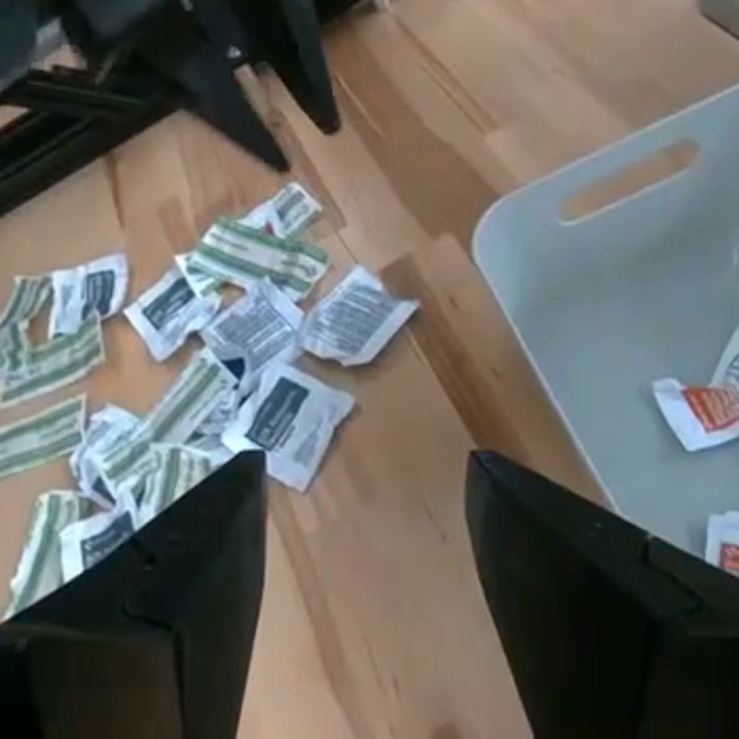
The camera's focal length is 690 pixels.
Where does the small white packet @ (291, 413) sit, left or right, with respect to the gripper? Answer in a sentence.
To reach the small white packet @ (291, 413), the hand has to go left.
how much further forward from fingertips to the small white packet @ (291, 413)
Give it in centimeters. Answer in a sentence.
Only counting the approach direction, the small white packet @ (291, 413) is forward of the fingertip plane by 21.2 cm.
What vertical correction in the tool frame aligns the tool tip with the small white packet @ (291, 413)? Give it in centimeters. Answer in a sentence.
For the arm to point straight at the small white packet @ (291, 413), its up/down shift in the gripper frame is 9.0 cm down.
